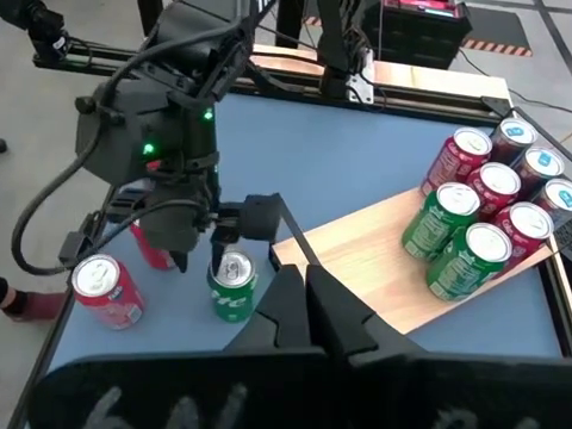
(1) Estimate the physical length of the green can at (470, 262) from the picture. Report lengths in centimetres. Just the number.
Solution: 12.2
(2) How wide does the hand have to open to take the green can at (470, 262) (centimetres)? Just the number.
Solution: 6.1
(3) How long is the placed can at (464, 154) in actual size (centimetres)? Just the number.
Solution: 12.3
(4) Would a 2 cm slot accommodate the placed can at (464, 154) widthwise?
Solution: No
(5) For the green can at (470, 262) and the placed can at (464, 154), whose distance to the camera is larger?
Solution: placed can
